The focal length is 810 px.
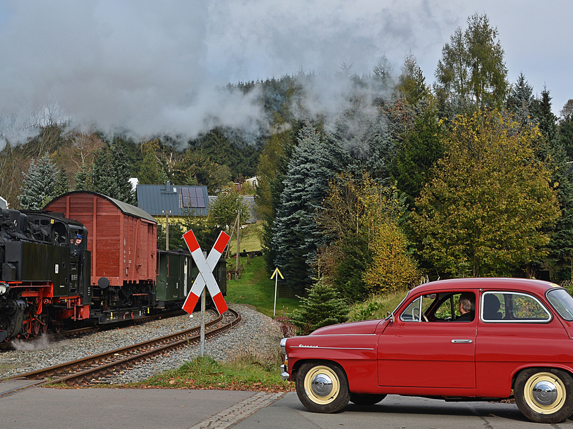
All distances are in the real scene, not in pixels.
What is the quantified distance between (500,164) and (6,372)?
29829mm

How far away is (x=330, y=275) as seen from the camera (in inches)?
1631

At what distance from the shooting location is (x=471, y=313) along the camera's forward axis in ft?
31.2

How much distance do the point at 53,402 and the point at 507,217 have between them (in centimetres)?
3072

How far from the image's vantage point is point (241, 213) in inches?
2916

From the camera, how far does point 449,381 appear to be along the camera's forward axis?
9.28m

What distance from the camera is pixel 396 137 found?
49.3 metres

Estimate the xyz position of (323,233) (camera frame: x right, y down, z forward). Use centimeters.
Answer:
(202, 104, 4489)

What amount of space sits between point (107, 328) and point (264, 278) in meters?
37.8

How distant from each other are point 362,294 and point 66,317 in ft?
54.5

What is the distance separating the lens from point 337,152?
46.8m

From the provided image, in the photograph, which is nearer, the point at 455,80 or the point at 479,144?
the point at 479,144

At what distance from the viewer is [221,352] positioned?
2049cm

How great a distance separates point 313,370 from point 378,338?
91 cm

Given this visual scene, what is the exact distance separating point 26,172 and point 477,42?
113 ft

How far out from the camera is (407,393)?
9.50 metres

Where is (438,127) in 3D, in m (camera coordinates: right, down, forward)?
(8.55, -4.97, 46.98)

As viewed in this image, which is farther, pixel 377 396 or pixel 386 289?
pixel 386 289

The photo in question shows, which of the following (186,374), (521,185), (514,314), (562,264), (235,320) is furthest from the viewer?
(562,264)

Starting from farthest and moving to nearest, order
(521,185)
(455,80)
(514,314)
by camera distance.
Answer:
(455,80) > (521,185) > (514,314)

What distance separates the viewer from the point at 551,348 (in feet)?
29.8

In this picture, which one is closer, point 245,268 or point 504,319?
point 504,319

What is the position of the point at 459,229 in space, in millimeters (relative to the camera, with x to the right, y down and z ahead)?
(8001, 675, 38626)
